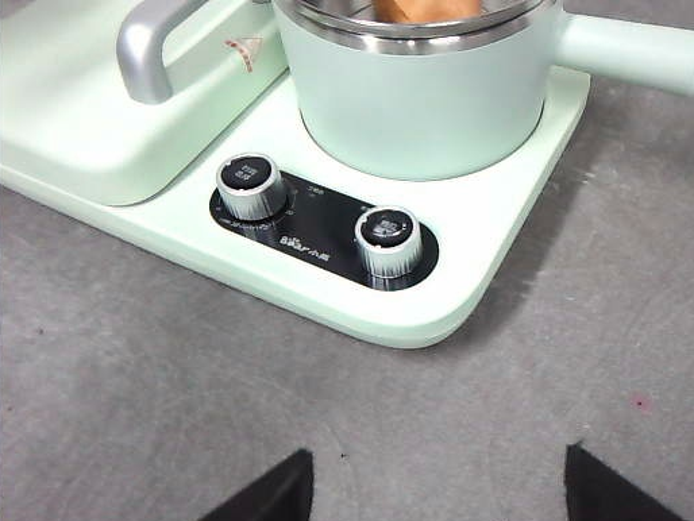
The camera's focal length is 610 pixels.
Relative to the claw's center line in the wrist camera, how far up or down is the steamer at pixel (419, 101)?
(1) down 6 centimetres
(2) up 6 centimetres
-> 2
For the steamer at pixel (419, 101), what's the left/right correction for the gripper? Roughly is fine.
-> left 1 centimetre
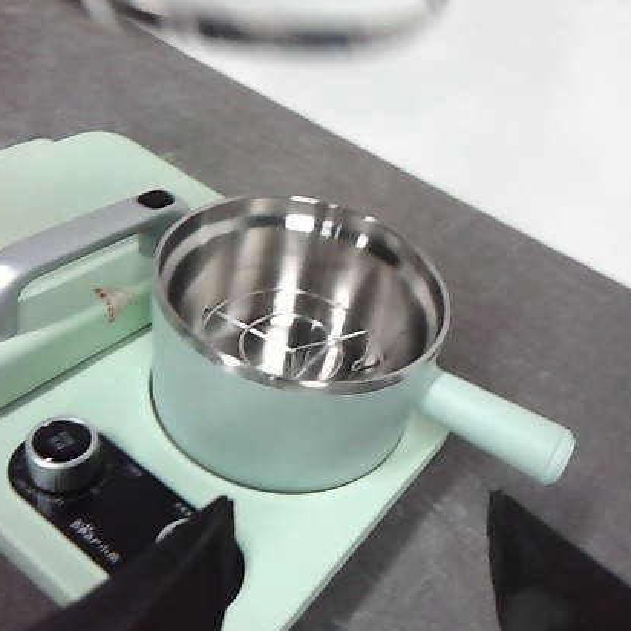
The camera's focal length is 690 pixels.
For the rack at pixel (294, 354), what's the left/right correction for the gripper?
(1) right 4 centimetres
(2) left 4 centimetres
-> 2
